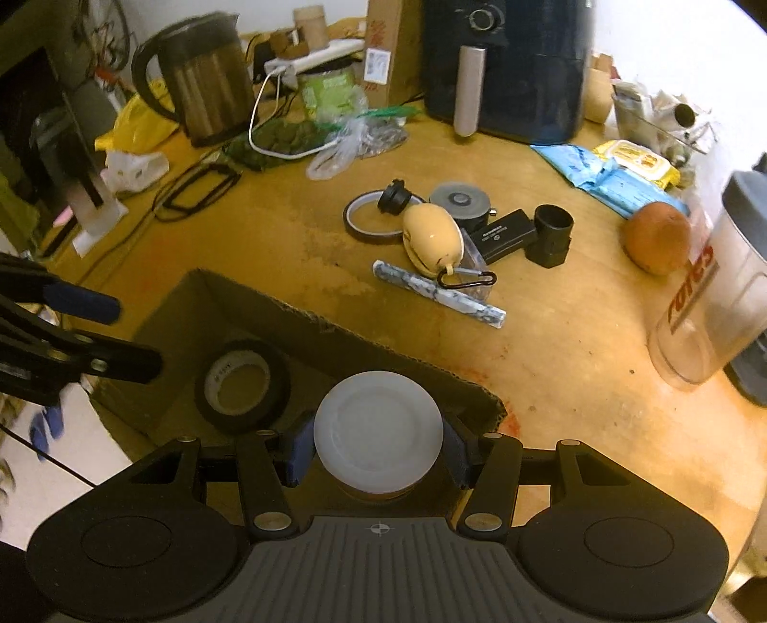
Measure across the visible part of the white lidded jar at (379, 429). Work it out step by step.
Actual span ≈ 4.5 cm
Edges: (345, 484), (411, 379)
Span in pixels = √((411 − 345)² + (484 − 379)²) = 124 px
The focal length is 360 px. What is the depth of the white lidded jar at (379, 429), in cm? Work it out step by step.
Distance = focal length × actual span ÷ span in pixels = 360 × 4.5 ÷ 124 = 13.1 cm
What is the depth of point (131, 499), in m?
0.05
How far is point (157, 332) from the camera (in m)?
0.23
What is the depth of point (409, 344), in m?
0.28
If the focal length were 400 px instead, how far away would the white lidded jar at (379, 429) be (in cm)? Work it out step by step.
Distance = focal length × actual span ÷ span in pixels = 400 × 4.5 ÷ 124 = 14.5 cm
